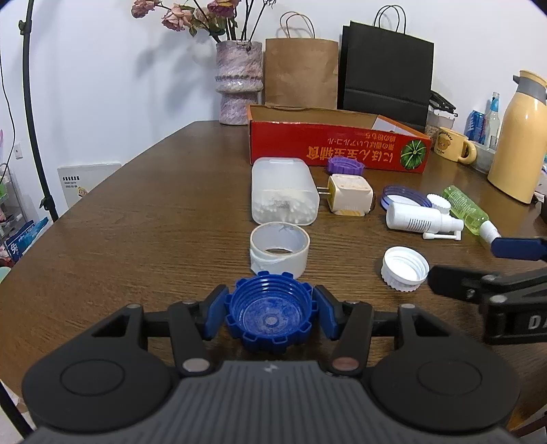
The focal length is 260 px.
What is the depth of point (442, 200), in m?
0.290
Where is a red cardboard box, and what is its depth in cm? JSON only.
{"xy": [310, 134], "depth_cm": 36.4}
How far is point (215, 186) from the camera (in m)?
0.323
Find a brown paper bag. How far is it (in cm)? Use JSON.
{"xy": [301, 68], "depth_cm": 60.1}
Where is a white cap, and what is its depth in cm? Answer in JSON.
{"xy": [437, 201], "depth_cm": 28.7}
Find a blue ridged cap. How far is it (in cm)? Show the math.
Pixel: (272, 310)
Endpoints: (226, 309), (314, 315)
Size in pixels = sqrt((314 - 226)^2 + (315 - 309)^2) = 88 px
Real size ≈ 4.8 cm
Depth = focal length * real size / size in pixels = 260 * 4.8 / 88 = 14.2 cm
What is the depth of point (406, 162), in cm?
40.5
